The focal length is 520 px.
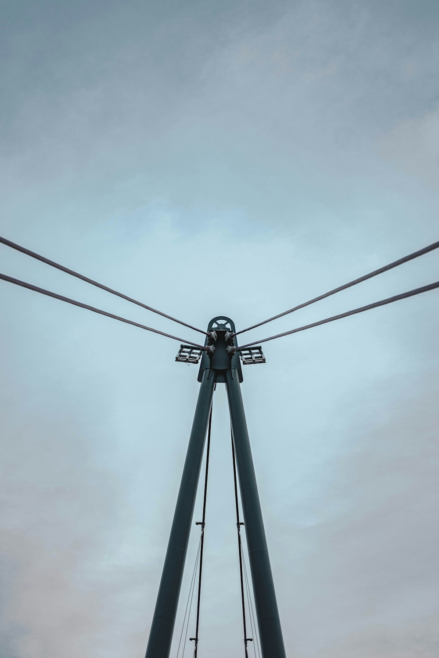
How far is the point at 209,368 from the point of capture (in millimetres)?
24438

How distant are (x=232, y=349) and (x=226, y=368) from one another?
0.99 meters

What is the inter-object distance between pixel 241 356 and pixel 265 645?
496 inches

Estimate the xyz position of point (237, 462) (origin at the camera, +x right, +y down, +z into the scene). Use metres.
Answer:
(0.71, 5.31, 20.50)

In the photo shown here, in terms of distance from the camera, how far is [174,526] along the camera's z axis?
19.2m

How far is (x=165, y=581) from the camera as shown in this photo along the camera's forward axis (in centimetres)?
1784

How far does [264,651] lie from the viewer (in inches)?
635

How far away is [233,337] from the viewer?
25875 mm

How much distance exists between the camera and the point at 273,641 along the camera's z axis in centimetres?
1612

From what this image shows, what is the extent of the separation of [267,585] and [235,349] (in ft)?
35.4

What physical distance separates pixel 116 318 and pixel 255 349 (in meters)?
10.4

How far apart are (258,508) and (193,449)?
3.71 meters

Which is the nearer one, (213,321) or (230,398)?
(230,398)

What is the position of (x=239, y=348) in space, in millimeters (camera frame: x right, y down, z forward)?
(962, 941, 24844)

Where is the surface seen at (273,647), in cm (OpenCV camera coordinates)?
(167, 990, 1602)

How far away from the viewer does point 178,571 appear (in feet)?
59.2

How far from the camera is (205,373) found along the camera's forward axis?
2425cm

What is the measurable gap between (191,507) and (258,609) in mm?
4431

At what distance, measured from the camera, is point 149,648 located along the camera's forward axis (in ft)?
54.1
